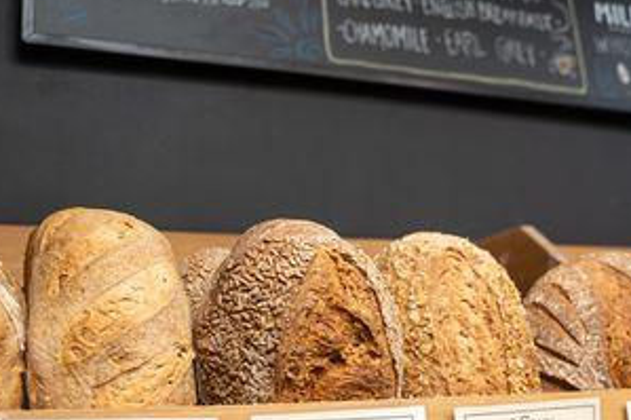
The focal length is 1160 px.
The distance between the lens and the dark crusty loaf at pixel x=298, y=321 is 99 cm.
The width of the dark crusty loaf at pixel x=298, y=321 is 15 cm.
